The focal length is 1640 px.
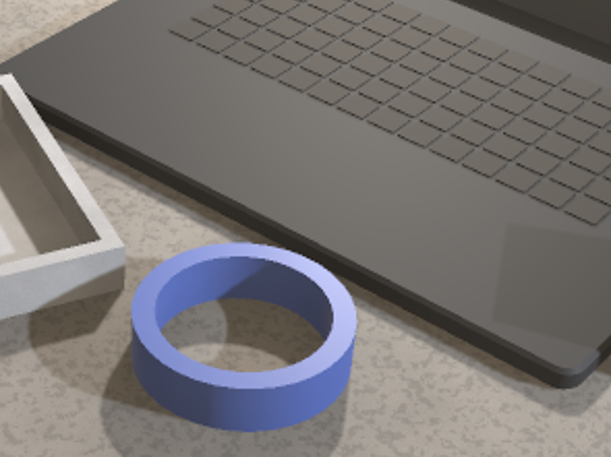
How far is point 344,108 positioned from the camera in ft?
2.778

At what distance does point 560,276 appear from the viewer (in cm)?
75.0

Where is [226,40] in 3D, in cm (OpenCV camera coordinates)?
(-4.3, -10.3, 89.3)

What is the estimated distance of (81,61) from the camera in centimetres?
86.9

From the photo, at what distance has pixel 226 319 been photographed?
0.727 metres

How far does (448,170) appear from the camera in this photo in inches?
31.90

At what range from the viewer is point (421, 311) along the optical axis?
2.402ft

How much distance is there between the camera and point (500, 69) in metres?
0.888

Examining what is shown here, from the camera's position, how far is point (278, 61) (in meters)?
0.880

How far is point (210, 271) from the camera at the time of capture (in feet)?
2.380
